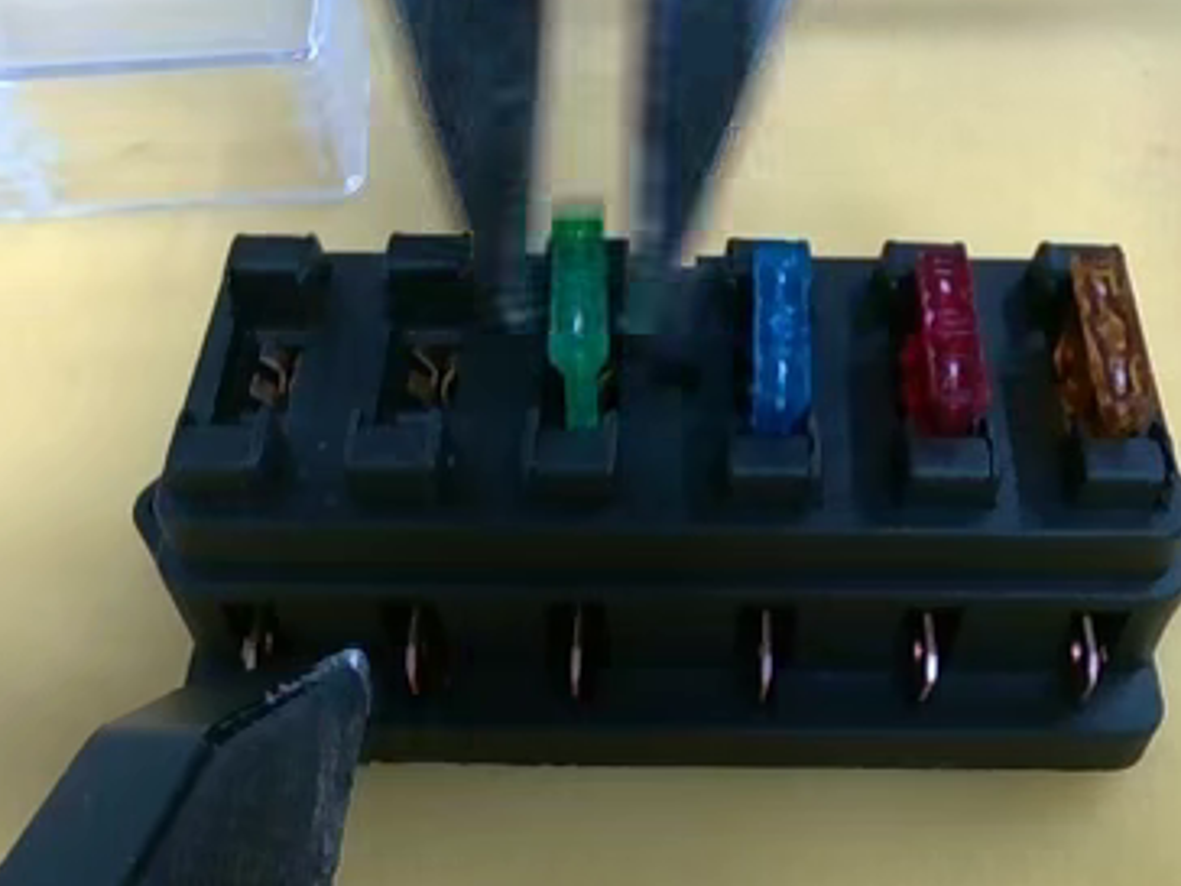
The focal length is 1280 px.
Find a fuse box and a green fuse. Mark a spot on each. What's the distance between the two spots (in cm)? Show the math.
Fuse box: pixel (858, 514), depth ~ 11.1 cm
Green fuse: pixel (575, 342), depth ~ 10.8 cm
Offset across the image ~ 2.8 cm
Depth offset = 11.1 - 10.8 = 0.3 cm
Distance = sqrt(offset across the image**2 + depth offset**2) = sqrt(2.8**2 + 0.3**2) = 2.8 cm
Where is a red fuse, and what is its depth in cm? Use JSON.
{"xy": [945, 384], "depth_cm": 11.0}
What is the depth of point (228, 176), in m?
0.176
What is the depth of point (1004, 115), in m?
0.185
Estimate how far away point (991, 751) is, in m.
0.123
